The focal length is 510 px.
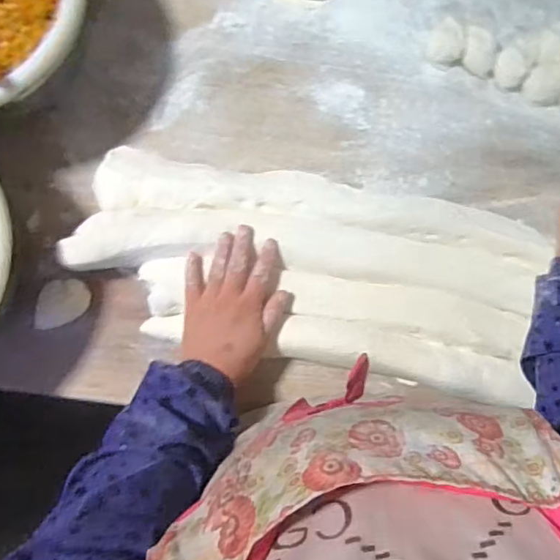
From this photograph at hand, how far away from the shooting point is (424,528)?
23.5 centimetres

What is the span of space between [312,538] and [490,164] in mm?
535

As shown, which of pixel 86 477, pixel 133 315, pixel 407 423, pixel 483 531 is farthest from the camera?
pixel 133 315

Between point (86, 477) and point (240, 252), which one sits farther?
point (240, 252)

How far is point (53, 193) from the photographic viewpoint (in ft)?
2.113

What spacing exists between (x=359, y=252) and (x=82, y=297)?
0.319 m

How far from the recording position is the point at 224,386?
51.8 centimetres

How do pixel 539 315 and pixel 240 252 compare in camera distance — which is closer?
pixel 539 315

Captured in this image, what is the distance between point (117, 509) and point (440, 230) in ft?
1.381

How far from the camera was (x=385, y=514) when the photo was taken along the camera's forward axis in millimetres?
240

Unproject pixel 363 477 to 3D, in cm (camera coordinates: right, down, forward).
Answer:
(3.9, 9.0, 23.6)

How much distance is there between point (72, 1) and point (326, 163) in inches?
12.56

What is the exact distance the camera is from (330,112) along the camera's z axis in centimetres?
64.2

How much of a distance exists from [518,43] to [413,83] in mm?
145

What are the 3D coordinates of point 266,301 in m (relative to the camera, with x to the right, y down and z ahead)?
(-0.013, 0.023, 0.569)

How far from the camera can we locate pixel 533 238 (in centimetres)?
57.3

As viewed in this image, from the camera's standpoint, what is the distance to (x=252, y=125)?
650mm

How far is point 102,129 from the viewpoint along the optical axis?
0.676 m

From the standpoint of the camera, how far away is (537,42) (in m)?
0.606

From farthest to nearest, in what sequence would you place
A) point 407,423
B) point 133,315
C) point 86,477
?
point 133,315 > point 86,477 > point 407,423

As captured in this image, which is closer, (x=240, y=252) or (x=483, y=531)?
(x=483, y=531)

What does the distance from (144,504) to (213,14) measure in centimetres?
57.5

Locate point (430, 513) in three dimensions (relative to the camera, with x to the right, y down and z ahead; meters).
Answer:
(0.072, 0.110, 0.240)
